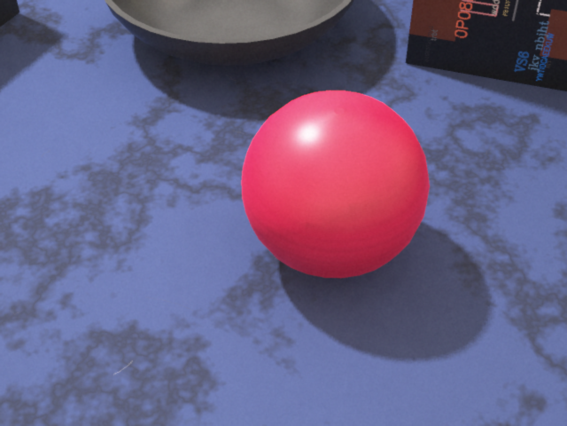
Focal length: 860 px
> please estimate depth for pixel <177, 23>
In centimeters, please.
About 43.2 centimetres
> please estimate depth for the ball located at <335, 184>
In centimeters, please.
About 27.3 centimetres
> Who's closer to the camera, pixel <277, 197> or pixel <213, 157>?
Pixel <277, 197>
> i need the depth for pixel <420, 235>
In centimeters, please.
About 33.5 centimetres
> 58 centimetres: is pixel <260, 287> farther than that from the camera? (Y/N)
N
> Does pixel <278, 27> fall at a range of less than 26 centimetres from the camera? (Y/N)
N
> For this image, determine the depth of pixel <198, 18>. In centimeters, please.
About 43.6 centimetres
